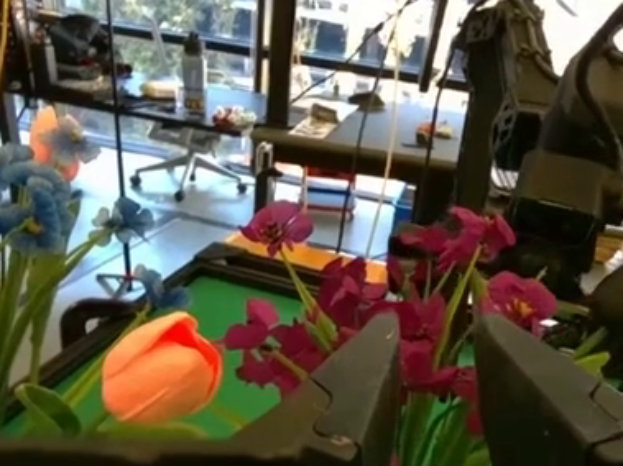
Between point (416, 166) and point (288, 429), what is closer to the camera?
point (288, 429)

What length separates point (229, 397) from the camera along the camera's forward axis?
1.936 feet

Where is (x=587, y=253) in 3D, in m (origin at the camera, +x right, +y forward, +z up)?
(0.160, 0.289, -0.012)

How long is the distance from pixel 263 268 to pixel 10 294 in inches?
20.51

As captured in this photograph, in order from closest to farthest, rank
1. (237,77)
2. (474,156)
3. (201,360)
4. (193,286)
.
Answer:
(201,360), (474,156), (193,286), (237,77)

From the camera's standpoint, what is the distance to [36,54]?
7.391 feet

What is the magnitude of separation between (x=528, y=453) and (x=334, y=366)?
0.030 metres

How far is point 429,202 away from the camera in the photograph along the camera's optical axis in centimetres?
107.7

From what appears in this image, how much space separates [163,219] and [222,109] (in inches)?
49.25

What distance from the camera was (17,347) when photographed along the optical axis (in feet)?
1.102

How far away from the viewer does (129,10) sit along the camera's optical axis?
146.80 inches

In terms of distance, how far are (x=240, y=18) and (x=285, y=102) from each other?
2.690m

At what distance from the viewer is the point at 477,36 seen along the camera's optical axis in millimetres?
582

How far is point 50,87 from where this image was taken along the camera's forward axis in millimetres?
2289

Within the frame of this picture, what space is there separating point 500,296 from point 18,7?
8.039ft

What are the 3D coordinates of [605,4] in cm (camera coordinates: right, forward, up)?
(176.6, 299.5, 138.7)

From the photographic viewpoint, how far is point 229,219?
3316 millimetres

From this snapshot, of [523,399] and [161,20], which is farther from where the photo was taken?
[161,20]

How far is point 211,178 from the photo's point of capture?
12.863 ft

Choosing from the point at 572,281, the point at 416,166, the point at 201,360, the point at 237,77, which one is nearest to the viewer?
the point at 201,360

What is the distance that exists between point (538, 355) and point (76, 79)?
2.661 metres

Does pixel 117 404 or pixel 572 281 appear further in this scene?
pixel 572 281

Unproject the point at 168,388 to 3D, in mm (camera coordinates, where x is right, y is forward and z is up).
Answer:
(-47, 187, -53)
